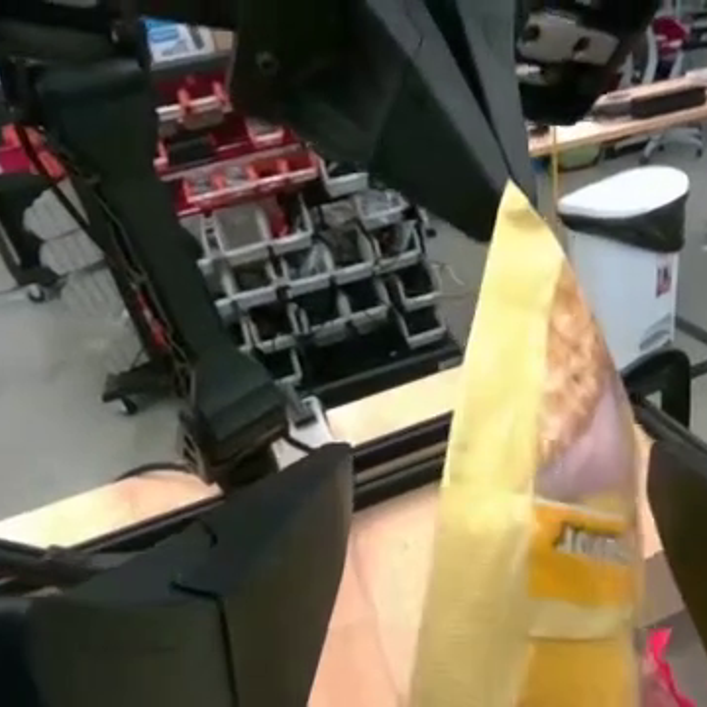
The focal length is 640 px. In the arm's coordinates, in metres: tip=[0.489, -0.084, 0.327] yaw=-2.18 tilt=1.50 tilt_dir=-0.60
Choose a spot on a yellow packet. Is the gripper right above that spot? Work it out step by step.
Yellow packet: at (537, 572)
Spot straight below the gripper: (498, 465)
Offset right in the picture ≈ 0.003 m
Offset up in the picture ≈ -0.021 m
Picture right, in the arm's axes = (cos(yaw), sin(yaw)) = (cos(-2.18), sin(-2.18)) = (-0.572, -0.820)
Picture up, in the arm's axes = (-sin(yaw), cos(yaw)) = (0.820, -0.572)
Move = offset right × picture right + offset up × picture up = 0.003 × (-0.572, -0.820) + (-0.021) × (0.820, -0.572) = (-0.019, 0.010) m
Target = tip + move = (0.489, -0.084) + (-0.019, 0.010) = (0.470, -0.074) m
Distance to move = √((-0.019)² + 0.010²) = 0.021 m
Lined up (within 0.02 m)? 0.021 ≥ 0.02, so no
